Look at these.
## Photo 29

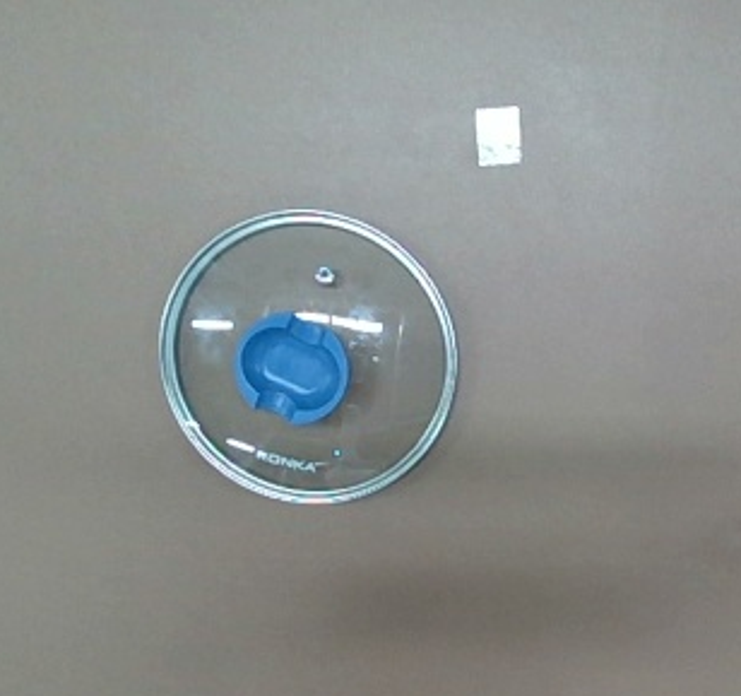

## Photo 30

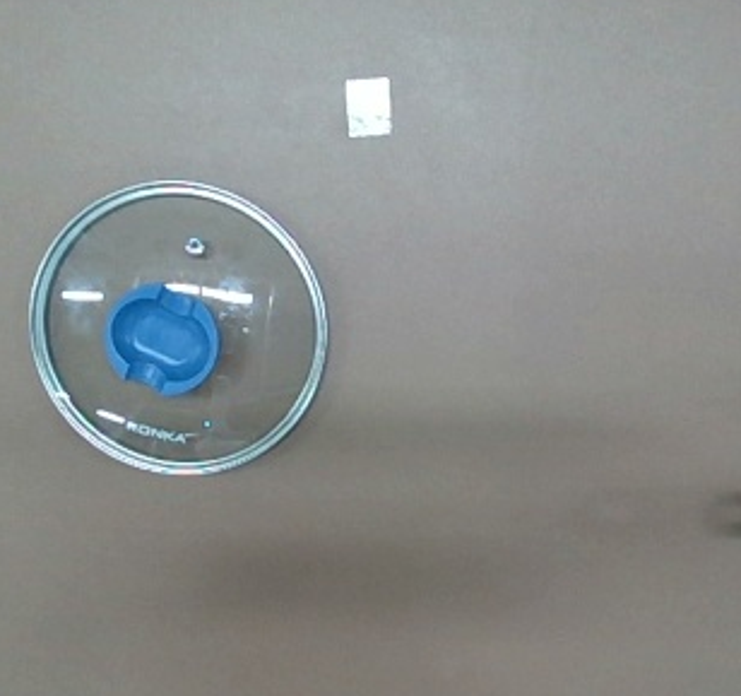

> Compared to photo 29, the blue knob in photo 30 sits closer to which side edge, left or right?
left
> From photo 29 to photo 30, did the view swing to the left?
no
